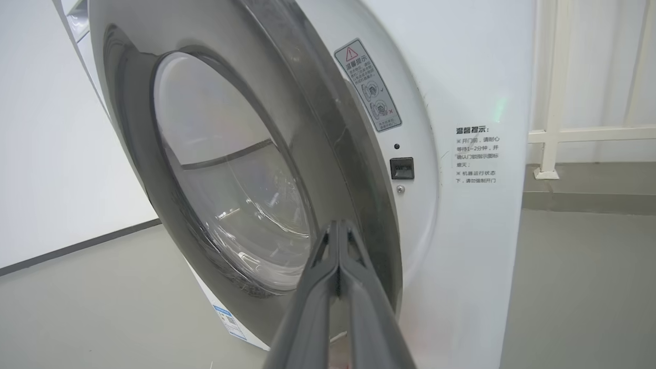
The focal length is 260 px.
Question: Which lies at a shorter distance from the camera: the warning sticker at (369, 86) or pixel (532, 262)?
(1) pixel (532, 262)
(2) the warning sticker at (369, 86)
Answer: 2

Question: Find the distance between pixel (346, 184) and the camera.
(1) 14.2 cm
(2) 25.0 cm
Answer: 1

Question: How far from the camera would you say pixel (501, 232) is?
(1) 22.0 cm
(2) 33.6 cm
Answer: 1

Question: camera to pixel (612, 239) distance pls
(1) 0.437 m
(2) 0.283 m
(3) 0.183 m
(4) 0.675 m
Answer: 4

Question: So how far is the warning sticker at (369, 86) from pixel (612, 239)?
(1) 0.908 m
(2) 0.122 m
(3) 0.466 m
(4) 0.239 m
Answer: 1

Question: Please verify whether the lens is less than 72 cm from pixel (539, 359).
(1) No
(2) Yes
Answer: 2

